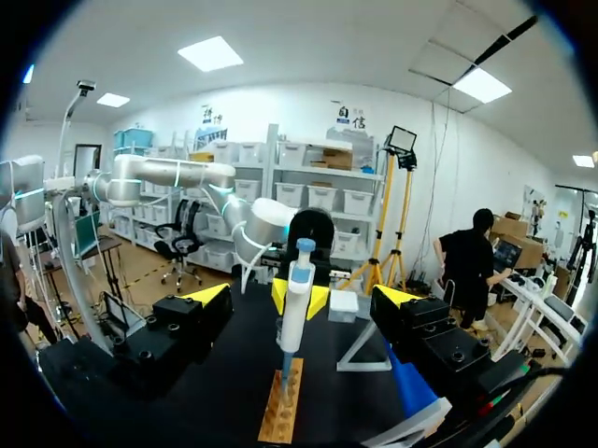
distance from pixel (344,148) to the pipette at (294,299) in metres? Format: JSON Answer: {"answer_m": 1.94}
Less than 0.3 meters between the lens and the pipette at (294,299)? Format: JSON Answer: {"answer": true}
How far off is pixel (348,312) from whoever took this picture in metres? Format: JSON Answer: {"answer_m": 0.64}
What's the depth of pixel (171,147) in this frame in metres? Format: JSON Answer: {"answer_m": 2.03}
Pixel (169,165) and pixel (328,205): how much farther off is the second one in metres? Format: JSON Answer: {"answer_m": 1.39}
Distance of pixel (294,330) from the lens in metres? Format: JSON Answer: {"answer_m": 0.19}
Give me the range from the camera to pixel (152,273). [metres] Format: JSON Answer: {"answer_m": 1.93}
